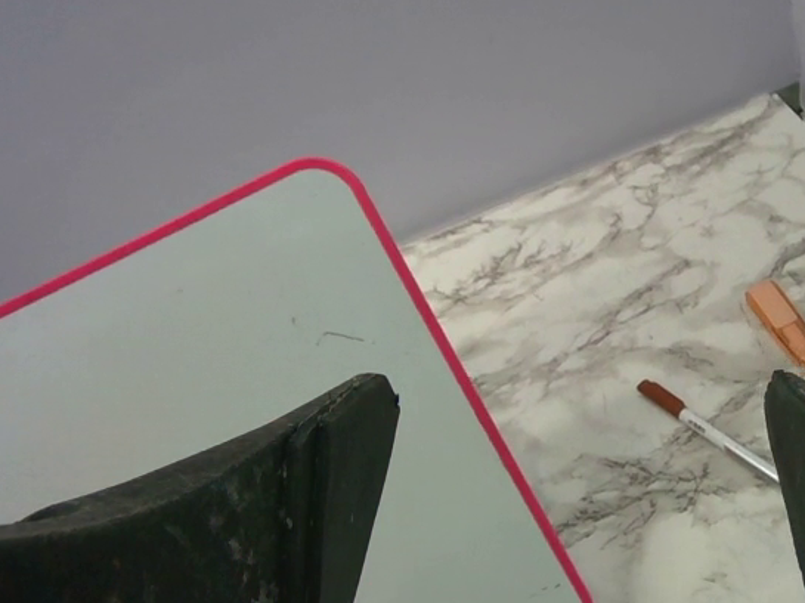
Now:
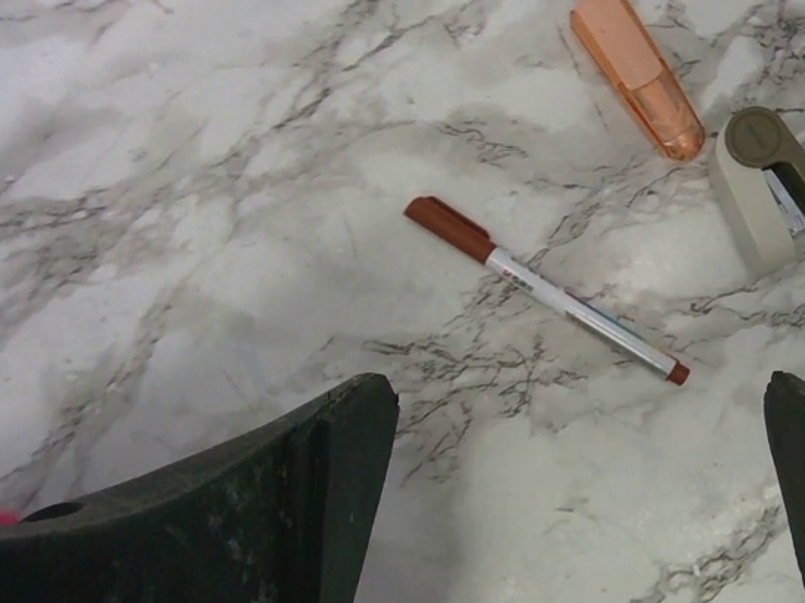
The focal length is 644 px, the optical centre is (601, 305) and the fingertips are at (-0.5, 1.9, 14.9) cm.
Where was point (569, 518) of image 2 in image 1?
[711, 586]
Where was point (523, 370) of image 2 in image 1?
[693, 484]
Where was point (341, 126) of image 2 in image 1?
[612, 348]
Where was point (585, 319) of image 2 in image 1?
[737, 451]
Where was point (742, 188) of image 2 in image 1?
out of view
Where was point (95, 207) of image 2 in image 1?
[480, 382]
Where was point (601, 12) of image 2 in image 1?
[763, 291]
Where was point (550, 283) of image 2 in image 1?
[716, 429]
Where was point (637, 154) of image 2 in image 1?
[781, 366]
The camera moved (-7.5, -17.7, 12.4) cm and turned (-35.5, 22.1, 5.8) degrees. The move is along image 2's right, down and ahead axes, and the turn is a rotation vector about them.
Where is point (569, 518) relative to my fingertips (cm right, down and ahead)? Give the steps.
Match in image 1: (711, 586)
Lens distortion: small
Corrected for the turn = (711, 586) rotated by (35.5, -22.1, -5.8) degrees = (459, 166)
Disparity in y = 166 - 518 = -352 px
Pixels from centre = 166 - 305 = -139 px
Depth = (focal length · move down - pixels from centre · move ahead) / disparity = (644 · (-17.7) - (-139) · 12.4) / (-352) = (-11398.8 - (-1723.6)) / (-352) = -9675.2 / (-352) = 27.5 cm
Right of the camera = (x - centre x) · depth / focal length = (569 - 601) · 27.5 / 644 = -1.4 cm
Down from the camera = (y - centre y) · depth / focal length = (518 - 305) · 27.5 / 644 = 9.1 cm
From the fingertips = (right, down, depth) - fingertips = (-1.4, 9.1, 27.5) - (-0.5, 1.9, 14.9) = (-0.9, 7.2, 12.6) cm
Between the fingers? no
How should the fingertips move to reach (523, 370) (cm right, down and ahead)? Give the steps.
Match in image 1: (693, 484)
Lens distortion: small
Corrected for the turn = (693, 484) rotated by (35.5, -22.1, -5.8) degrees = (428, 68)
Disparity in y = 68 - 370 = -302 px
Pixels from centre = 68 - 305 = -237 px
Depth = (focal length · move down - pixels from centre · move ahead) / disparity = (644 · (-17.7) - (-237) · 12.4) / (-302) = (-11398.8 - (-2938.8)) / (-302) = -8460 / (-302) = 28.0 cm
Right of the camera = (x - centre x) · depth / focal length = (523 - 601) · 28.0 / 644 = -3.4 cm
Down from the camera = (y - centre y) · depth / focal length = (370 - 305) · 28.0 / 644 = 2.8 cm
From the fingertips = (right, down, depth) - fingertips = (-3.4, 2.8, 28.0) - (-0.5, 1.9, 14.9) = (-2.9, 0.9, 13.1) cm
Between the fingers? no
